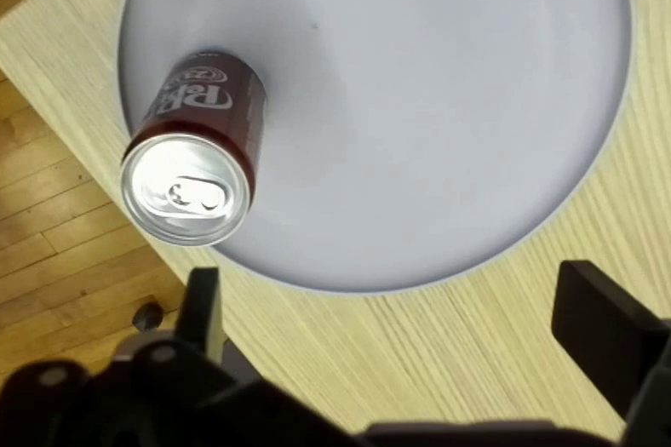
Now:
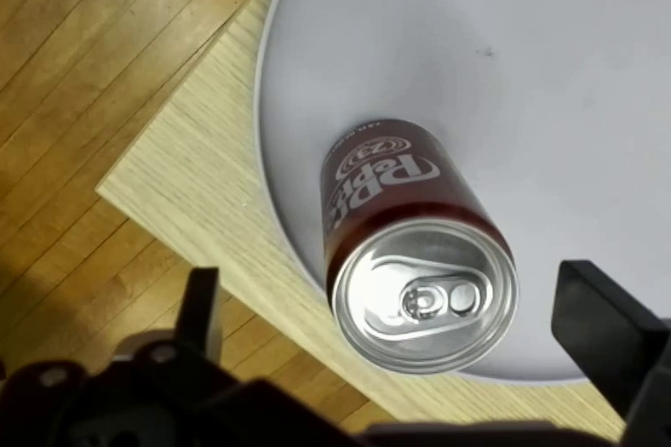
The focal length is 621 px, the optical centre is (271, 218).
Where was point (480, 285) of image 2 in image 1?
[225, 193]
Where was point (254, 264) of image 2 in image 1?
[99, 138]
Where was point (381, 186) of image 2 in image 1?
[181, 104]
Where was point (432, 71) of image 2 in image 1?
[271, 26]
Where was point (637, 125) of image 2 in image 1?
[411, 115]
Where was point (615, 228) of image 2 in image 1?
[379, 187]
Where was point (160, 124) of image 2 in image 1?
out of view
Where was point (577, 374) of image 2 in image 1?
[325, 287]
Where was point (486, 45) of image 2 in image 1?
[316, 19]
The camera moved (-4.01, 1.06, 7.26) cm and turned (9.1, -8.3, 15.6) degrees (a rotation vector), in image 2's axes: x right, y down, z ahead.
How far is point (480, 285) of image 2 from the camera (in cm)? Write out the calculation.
Same point in image 1: (225, 193)
Lens distortion: small
Without the rotation = (225, 193) rotated by (-9.1, 8.3, -15.6) degrees = (323, 292)
Shift in x = 323 - 480 = -157 px
Pixels from centre = 323 - 271 = 52 px
Depth = (focal length * move right - pixels from centre * move ahead) / shift = (621 * (-4.01) - 52 * 7.26) / (-157) = (-2490.21 - 377.52) / (-157) = -2867.73 / (-157) = 18.3 cm
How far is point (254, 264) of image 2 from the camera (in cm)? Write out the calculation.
Same point in image 1: (99, 138)
Lens distortion: small
Without the rotation = (99, 138) rotated by (-9.1, 8.3, -15.6) degrees = (191, 273)
Shift in x = 191 - 254 = -63 px
Pixels from centre = 191 - 271 = -80 px
Depth = (focal length * move right - pixels from centre * move ahead) / shift = (621 * (-4.01) - (-80) * 7.26) / (-63) = (-2490.21 - (-580.8)) / (-63) = -1909.41 / (-63) = 30.3 cm
